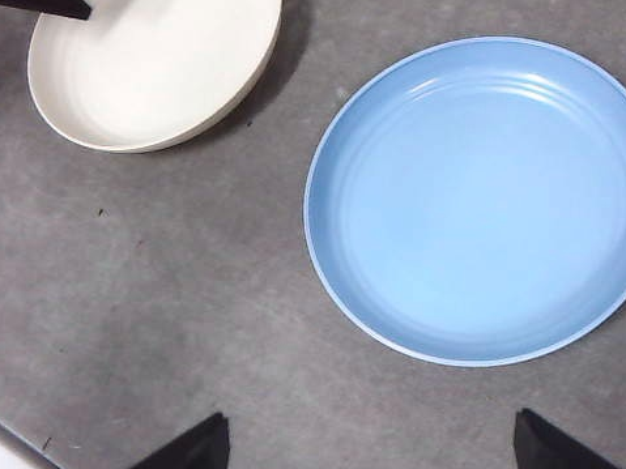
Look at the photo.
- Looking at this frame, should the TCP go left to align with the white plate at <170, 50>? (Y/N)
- Y.
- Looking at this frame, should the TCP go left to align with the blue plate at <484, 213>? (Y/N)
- N.
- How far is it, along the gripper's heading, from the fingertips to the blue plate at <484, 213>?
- 9 in.
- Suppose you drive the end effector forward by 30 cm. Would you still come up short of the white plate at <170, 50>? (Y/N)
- Y.
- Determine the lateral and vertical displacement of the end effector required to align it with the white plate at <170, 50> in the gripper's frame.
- Left 6 in, then up 3 in.
